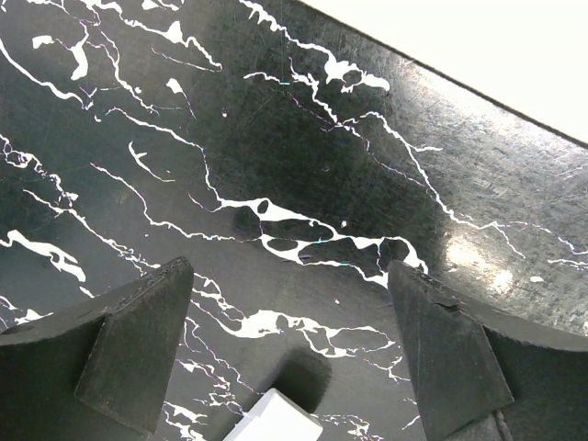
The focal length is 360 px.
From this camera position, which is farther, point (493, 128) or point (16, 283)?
point (16, 283)

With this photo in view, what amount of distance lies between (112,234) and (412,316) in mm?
154

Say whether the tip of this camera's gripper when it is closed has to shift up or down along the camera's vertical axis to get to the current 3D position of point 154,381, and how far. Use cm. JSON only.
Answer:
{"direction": "down", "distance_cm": 3.0}

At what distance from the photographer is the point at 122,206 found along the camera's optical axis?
182 mm

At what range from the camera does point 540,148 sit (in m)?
0.134

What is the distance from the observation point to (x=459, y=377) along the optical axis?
8.9 cm

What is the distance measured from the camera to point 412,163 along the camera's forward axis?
0.479 ft

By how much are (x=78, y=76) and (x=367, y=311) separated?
0.175 m

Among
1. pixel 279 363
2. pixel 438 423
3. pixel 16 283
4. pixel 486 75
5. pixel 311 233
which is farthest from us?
pixel 16 283

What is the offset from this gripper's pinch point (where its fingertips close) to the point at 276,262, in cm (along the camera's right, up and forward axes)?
(-0.7, 0.1, 2.4)

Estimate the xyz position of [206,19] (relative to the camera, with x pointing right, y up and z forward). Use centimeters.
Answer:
(-3.6, 8.4, 14.5)

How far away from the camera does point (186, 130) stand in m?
0.162

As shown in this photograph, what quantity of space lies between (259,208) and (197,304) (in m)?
0.066

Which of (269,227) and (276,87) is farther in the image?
(269,227)

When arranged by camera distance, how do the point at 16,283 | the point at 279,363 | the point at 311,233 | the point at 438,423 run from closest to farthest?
the point at 438,423
the point at 311,233
the point at 279,363
the point at 16,283

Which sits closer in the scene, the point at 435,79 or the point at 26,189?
the point at 435,79

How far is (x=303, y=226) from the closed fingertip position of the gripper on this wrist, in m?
0.024

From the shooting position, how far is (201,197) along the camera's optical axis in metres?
0.171

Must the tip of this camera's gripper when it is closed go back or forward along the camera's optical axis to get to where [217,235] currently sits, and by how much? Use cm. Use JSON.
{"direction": "forward", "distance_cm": 2.6}

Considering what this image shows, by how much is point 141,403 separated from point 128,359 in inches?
0.70

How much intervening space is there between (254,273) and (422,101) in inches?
4.22

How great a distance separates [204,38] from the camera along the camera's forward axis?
0.148 meters

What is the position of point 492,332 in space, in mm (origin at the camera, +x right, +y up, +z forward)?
(43, -23, 77)

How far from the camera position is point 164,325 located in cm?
11.8

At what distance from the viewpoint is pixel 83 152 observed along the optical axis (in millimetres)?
177

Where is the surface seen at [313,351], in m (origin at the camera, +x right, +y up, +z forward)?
(0.009, -0.066, 0.184)

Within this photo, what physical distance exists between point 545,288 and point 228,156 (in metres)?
0.148
